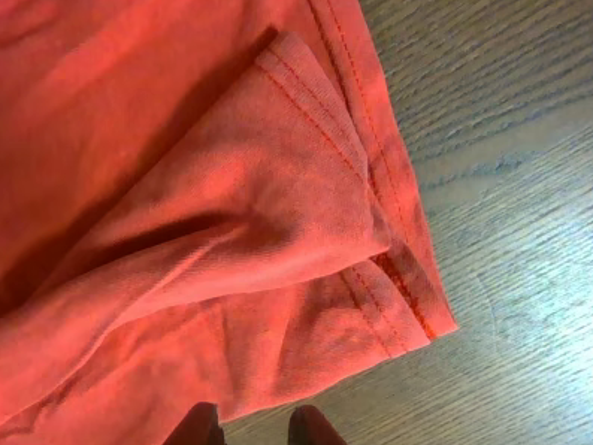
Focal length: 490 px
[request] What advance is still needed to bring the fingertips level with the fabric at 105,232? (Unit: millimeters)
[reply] approximately 93 millimeters
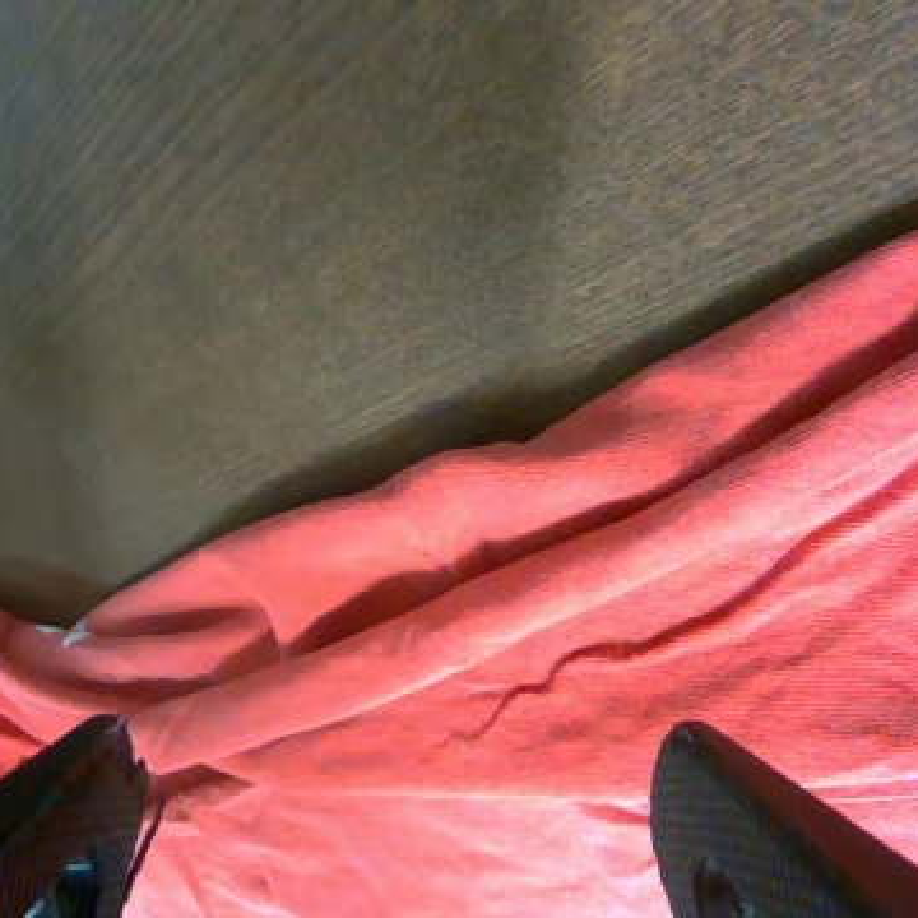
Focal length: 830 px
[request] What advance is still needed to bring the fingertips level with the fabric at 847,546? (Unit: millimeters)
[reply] approximately 59 millimeters
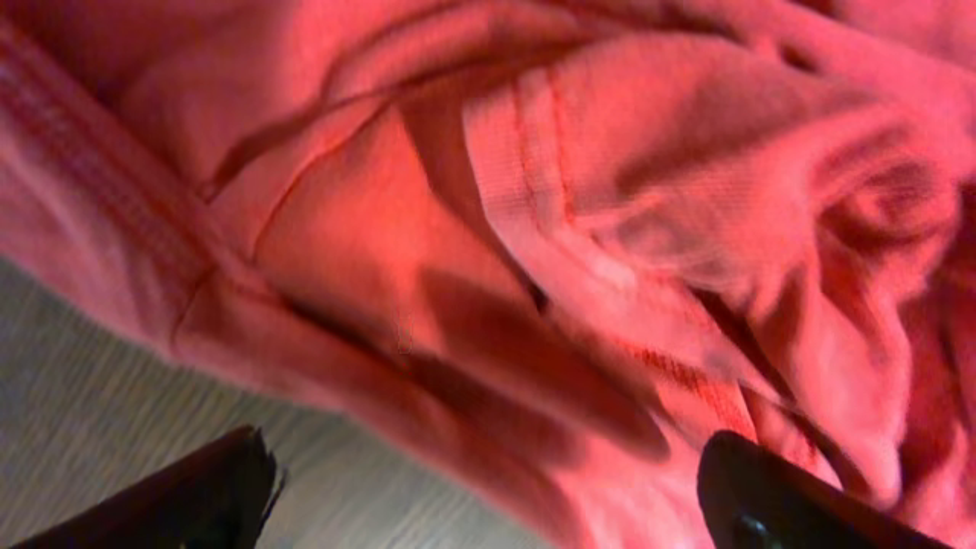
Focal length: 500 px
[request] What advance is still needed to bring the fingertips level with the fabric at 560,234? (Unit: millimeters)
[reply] approximately 26 millimeters
